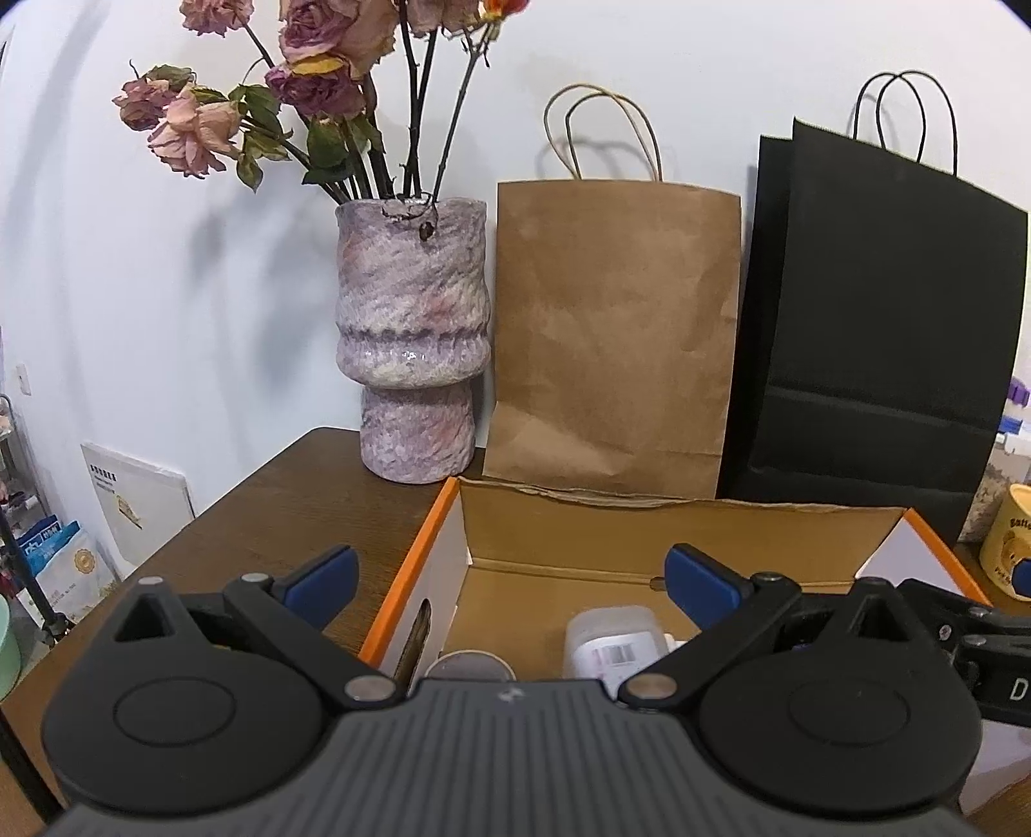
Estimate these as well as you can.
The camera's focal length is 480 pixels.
Moving the center of a region of interest from the vase over to the frosted plastic bottle at [610, 643], is the horizontal move to the left or right? right
Suppose the picture is mirrored top-to-bottom. Is the frosted plastic bottle at [610, 643] then to the right or left of the vase? right
Assuming identical actual sizes, which would cover more pixels: the vase or the frosted plastic bottle at [610, 643]? the frosted plastic bottle
Would an on-camera flash light the frosted plastic bottle at [610, 643] more strongly than the vase? yes
Which is nearer to bumping into the top border of the picture: the frosted plastic bottle at [610, 643] or the vase? the vase
